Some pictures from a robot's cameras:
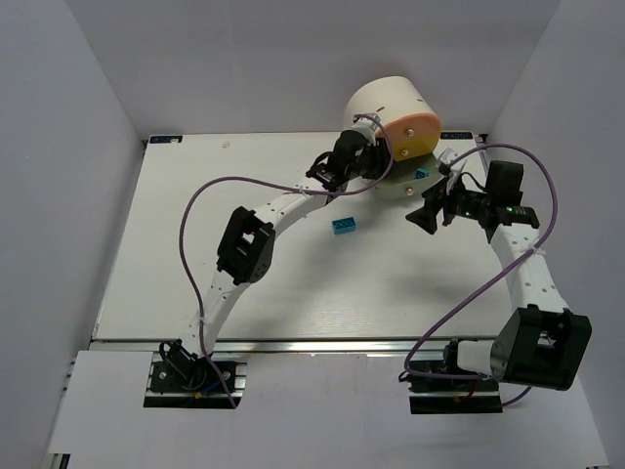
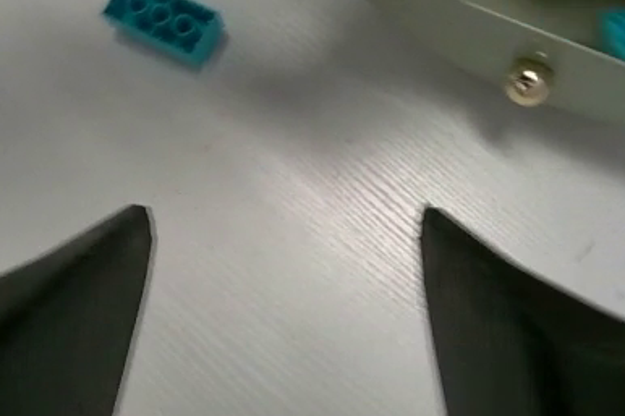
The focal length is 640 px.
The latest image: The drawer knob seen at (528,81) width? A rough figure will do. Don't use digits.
Two centimetres.
